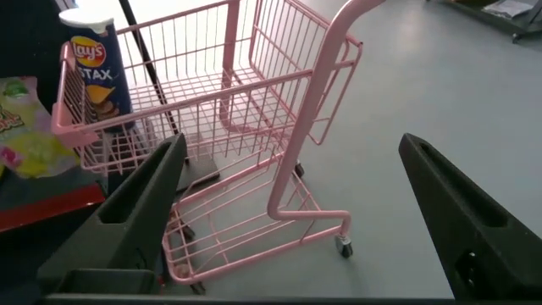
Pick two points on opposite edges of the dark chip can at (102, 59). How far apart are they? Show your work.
Actual size ≈ 6.9 cm
Opposite edges: (78, 68), (120, 53)
Size in pixels = √((120 − 78)² + (68 − 53)²) = 45 px
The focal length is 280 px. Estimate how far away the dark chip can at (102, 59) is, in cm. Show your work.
Distance from the camera = focal length × actual size / size in pixels = 280 × 6.9 / 45 = 42.9 cm
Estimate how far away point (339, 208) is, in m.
1.212
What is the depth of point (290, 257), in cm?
105.8
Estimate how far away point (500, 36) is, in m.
2.183
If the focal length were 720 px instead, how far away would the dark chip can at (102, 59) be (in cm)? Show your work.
Distance from the camera = focal length × actual size / size in pixels = 720 × 6.9 / 45 = 110.4 cm
